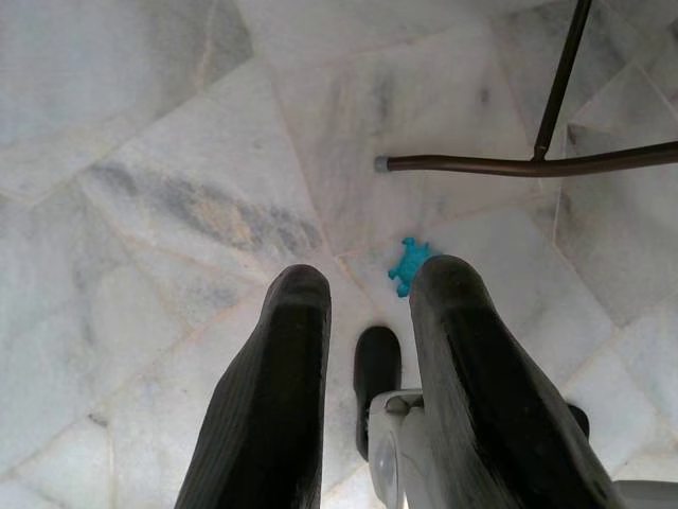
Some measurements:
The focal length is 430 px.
- Report the depth value at the spot at pixel x=504, y=50. Report lengths in mm. A rough figure will do. Answer in JSON.
- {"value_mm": 716}
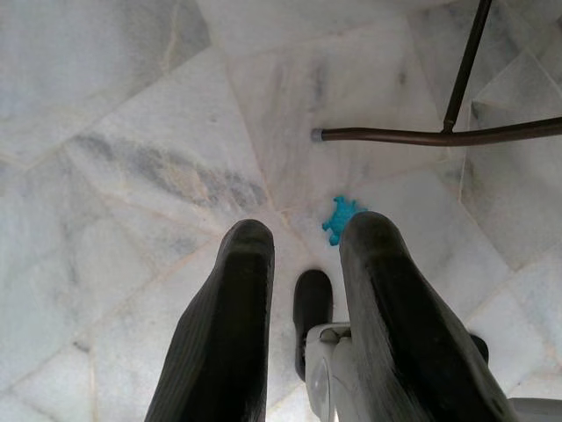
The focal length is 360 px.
- Report the depth value at the pale marble floor at x=133, y=114. Report lengths in mm. A rough figure will do. Answer in JSON.
- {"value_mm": 680}
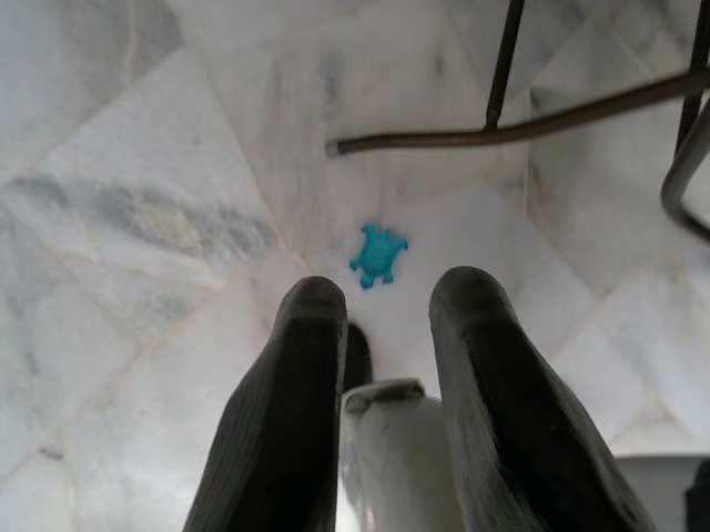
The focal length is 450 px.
- Report the depth value at the blue toy at x=379, y=253. Report lengths in mm. A rough figure will do. Answer in JSON.
- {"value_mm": 649}
